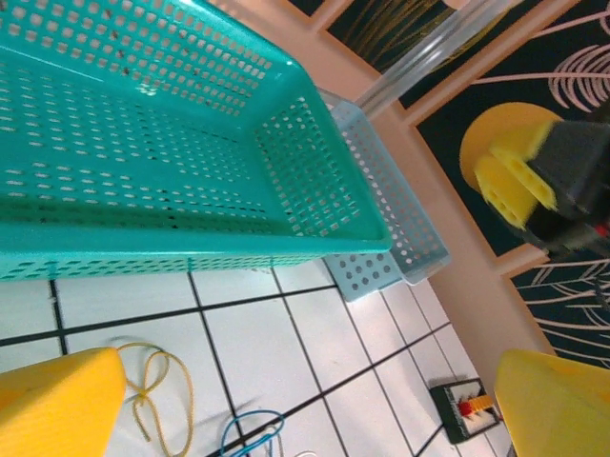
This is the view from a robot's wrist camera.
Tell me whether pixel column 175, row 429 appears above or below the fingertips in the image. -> In the image, pixel column 175, row 429 is below the fingertips.
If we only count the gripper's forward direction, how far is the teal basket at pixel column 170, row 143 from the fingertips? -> 30.0 centimeters more.
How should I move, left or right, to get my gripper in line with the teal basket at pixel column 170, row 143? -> Should be left.
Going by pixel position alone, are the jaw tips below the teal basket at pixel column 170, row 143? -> Yes.
